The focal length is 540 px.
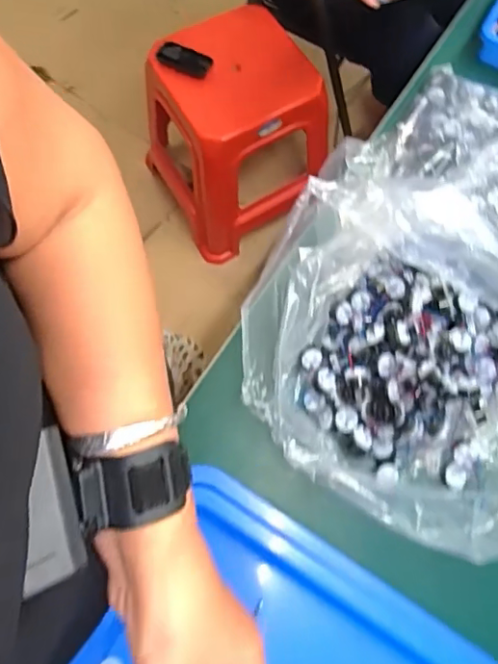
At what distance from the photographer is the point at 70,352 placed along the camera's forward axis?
0.311 metres

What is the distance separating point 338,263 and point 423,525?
9.87 inches

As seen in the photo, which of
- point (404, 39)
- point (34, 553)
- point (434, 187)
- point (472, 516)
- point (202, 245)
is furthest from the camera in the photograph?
point (202, 245)

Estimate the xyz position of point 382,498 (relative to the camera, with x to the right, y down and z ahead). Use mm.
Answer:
(126, 141, 560)

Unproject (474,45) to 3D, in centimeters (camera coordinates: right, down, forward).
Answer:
(32.7, -41.3, 68.4)

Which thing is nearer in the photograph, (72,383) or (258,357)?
(72,383)

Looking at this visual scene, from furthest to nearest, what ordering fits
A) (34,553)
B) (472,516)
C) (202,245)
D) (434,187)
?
(202,245) → (472,516) → (434,187) → (34,553)

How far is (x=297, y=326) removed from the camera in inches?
22.48

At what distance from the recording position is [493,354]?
548mm

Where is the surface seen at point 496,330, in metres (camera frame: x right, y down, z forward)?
(0.248, -0.007, 0.547)

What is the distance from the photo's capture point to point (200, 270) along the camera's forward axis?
148.8 cm

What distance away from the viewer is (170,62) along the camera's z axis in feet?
3.261

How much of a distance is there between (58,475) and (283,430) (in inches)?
11.06

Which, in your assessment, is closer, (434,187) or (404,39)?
(434,187)

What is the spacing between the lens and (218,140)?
39.35 inches

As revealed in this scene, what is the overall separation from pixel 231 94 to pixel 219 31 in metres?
0.138

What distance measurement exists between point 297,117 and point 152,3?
41.71 inches

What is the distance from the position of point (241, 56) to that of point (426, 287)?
0.716m

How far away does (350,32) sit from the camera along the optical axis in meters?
1.175

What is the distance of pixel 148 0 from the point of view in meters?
1.686

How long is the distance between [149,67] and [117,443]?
92.3 centimetres

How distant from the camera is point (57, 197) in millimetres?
270

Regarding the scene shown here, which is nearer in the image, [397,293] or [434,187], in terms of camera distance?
[434,187]
